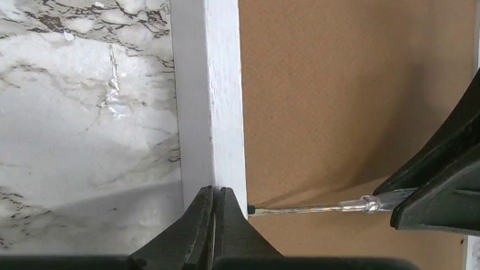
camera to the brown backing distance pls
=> 0.229 metres
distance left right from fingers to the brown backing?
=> right by 0.088 metres
